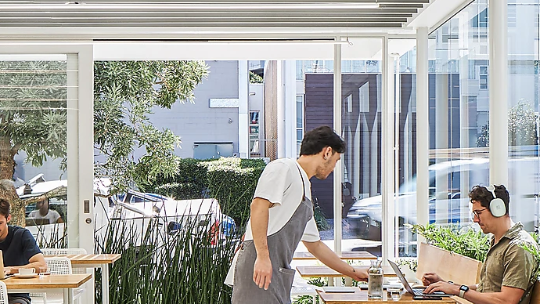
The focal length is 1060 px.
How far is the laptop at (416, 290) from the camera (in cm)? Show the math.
Edges: (390, 263), (445, 297)
Actual size ≈ 35.0 cm
Apparent size = √((445 − 390)² + (297 − 263)²) = 65 px
Depth = focal length × actual size ÷ apparent size = 1060 × 35.0 ÷ 65 = 570.8 cm
